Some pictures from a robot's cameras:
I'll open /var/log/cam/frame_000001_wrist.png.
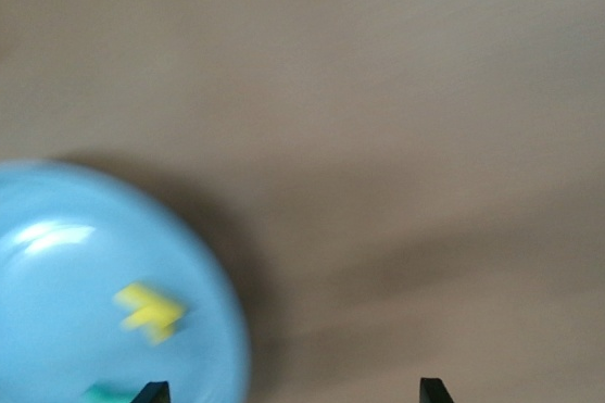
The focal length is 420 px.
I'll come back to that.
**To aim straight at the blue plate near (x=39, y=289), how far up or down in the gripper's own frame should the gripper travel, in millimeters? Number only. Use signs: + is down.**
-21

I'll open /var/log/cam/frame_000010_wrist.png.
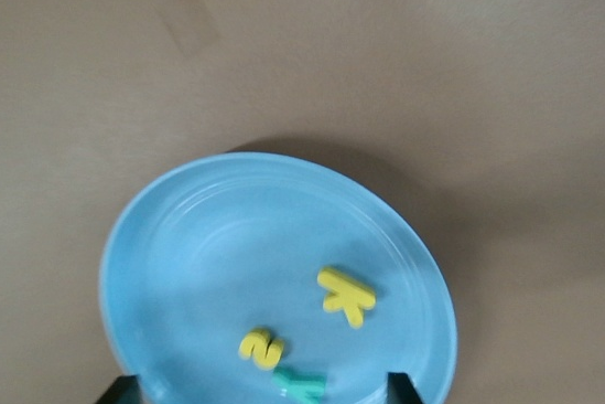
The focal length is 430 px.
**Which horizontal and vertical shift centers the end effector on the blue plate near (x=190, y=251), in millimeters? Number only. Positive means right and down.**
[-48, -38]

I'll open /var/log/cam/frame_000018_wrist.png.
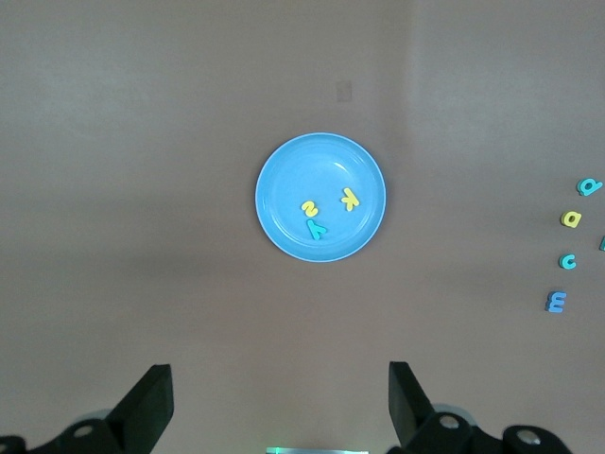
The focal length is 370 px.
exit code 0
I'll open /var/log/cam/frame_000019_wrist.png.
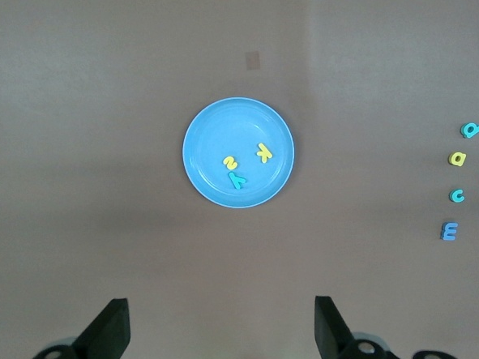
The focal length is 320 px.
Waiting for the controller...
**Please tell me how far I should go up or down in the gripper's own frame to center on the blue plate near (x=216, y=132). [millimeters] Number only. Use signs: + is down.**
-120

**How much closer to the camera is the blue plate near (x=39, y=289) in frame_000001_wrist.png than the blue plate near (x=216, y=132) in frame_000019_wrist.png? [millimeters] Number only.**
329

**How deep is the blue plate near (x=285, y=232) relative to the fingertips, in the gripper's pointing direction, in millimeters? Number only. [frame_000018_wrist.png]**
423

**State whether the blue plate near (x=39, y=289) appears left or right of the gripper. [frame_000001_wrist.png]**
left

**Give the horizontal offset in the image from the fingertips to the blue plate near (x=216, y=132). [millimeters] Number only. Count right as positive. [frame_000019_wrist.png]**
-38

